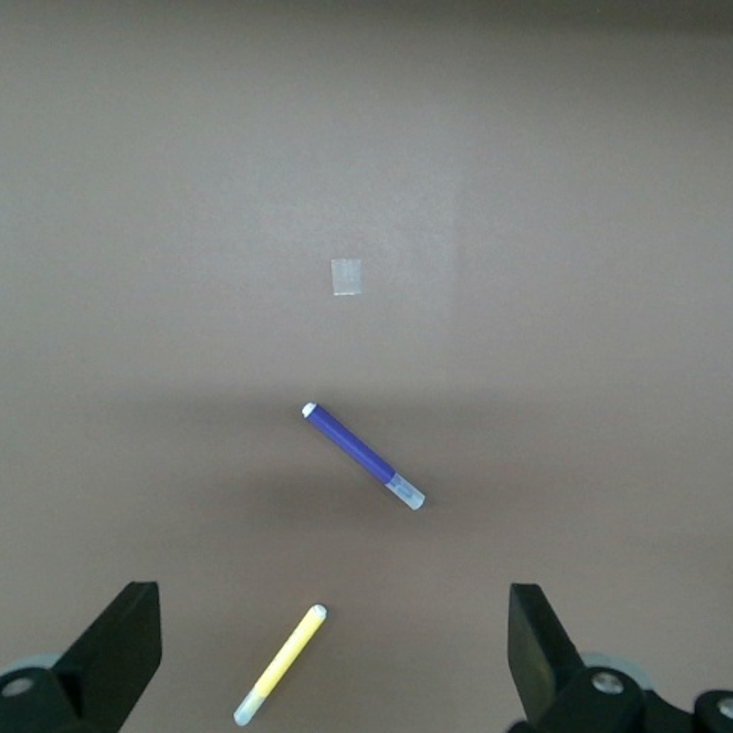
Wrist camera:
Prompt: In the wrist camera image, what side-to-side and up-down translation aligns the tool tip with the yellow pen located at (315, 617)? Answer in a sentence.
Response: The alignment correction needed for the yellow pen located at (315, 617) in the end effector's frame is 41 millimetres to the left and 187 millimetres down.

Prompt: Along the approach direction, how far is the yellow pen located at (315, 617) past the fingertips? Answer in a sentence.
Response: Ignoring sideways offset, the yellow pen located at (315, 617) is ahead of the fingertips along the gripper's axis by 346 millimetres.

